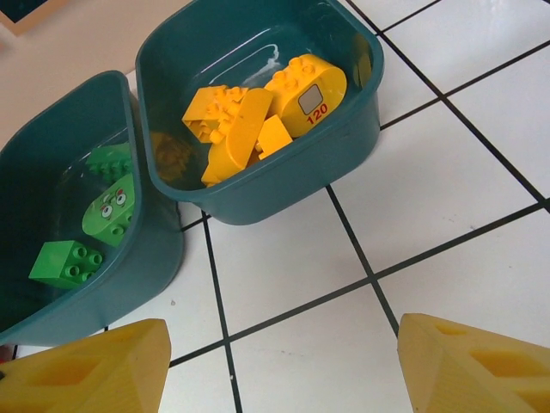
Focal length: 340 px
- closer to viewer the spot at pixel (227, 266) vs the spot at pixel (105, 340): The spot at pixel (105, 340)
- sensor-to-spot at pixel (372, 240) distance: 21.0 cm
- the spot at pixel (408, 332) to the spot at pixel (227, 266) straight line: 17.1 cm
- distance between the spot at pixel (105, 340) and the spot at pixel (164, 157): 18.1 cm
